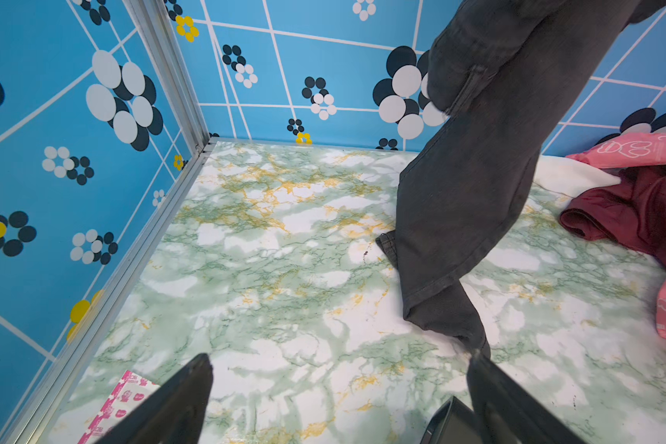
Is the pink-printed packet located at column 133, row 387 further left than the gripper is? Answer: Yes
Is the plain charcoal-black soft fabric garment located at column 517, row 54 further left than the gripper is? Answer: No
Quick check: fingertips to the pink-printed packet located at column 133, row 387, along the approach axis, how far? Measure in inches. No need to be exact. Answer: 4 inches
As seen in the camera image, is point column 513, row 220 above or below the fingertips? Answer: Above
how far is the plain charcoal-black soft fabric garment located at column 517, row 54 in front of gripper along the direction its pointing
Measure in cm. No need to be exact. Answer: 18 centimeters
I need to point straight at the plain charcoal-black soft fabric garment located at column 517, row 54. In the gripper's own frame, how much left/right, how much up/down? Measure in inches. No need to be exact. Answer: 6 inches right, 4 inches up
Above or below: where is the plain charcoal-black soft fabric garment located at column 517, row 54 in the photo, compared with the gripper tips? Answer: Above
